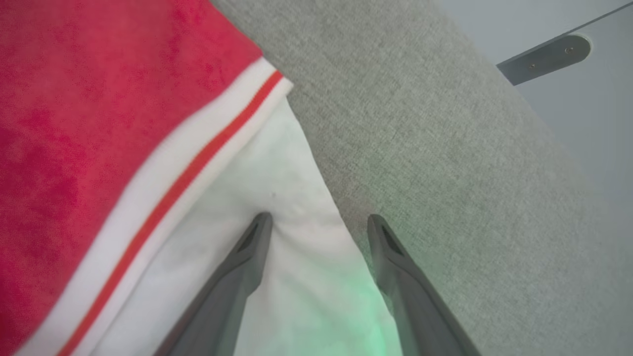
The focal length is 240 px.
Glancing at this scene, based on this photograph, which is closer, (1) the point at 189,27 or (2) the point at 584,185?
(1) the point at 189,27

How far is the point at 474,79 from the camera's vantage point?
5.81 inches

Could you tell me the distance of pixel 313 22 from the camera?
117mm

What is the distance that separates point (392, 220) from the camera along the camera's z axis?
12.8cm

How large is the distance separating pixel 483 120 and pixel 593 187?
0.428 feet

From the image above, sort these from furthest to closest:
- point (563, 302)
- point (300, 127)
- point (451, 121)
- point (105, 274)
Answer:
point (563, 302), point (451, 121), point (300, 127), point (105, 274)

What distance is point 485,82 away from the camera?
0.150 m

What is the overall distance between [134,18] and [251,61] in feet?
0.155

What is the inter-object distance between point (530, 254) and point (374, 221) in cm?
13.9

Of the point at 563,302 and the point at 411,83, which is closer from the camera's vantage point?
the point at 411,83

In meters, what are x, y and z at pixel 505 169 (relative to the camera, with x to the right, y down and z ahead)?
(0.121, -0.006, 0.154)

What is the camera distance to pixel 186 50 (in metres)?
0.101

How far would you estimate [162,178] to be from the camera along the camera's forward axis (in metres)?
0.085

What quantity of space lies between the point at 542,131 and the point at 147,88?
9.19 inches

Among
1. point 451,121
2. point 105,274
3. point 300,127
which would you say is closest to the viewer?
point 105,274

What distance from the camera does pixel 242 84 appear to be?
106 mm

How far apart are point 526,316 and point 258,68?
228 mm

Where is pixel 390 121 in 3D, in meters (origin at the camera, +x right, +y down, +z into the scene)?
(0.039, -0.029, 0.129)

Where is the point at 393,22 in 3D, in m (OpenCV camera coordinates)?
(0.042, -0.084, 0.132)

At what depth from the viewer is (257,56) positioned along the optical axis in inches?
4.27

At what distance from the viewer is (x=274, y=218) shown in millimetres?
96

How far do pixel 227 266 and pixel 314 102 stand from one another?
7.9 cm

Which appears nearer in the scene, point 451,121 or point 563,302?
point 451,121
